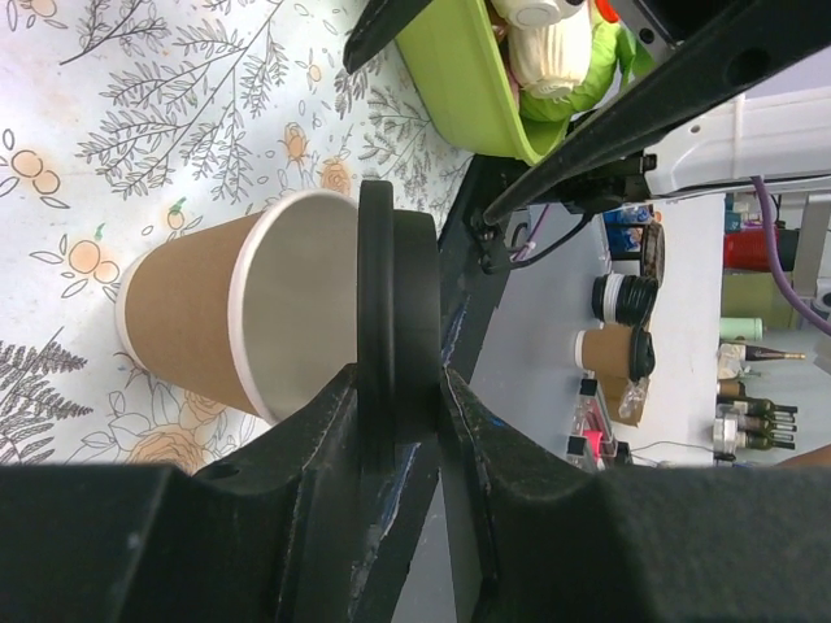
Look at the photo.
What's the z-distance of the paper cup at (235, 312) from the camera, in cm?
14.5
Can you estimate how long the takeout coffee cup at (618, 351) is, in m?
0.117
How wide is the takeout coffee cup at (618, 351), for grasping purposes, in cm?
7.9
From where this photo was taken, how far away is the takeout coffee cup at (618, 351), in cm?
76.9
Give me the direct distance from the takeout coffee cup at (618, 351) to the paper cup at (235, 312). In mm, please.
729
